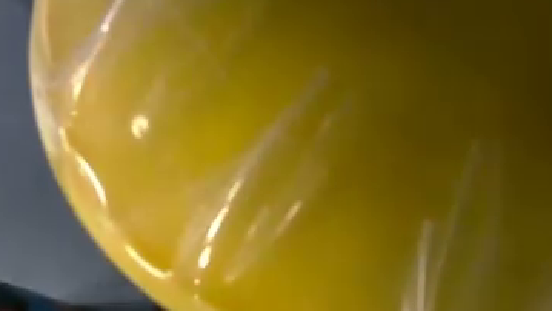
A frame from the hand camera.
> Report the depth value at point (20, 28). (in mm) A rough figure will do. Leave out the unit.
366
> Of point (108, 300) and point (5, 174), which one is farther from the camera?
point (5, 174)
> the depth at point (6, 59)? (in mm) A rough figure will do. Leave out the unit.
354
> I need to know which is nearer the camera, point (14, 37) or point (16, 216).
point (16, 216)
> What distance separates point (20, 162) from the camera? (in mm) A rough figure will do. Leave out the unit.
315
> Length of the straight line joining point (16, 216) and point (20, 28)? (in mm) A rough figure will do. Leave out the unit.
145
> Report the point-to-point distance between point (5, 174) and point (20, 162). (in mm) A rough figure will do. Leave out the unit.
11
